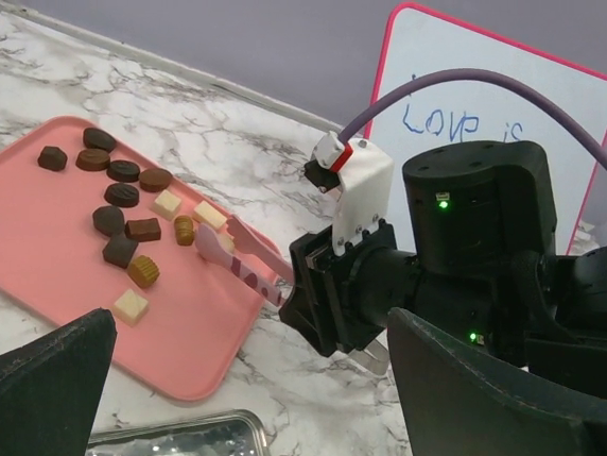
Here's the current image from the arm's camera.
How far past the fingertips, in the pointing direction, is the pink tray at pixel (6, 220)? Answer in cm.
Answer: 22.7
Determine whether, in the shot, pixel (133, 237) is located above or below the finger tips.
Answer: above
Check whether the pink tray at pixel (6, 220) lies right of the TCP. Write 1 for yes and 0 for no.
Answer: 0
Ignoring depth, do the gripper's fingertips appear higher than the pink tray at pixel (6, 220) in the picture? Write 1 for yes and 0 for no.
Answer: 0
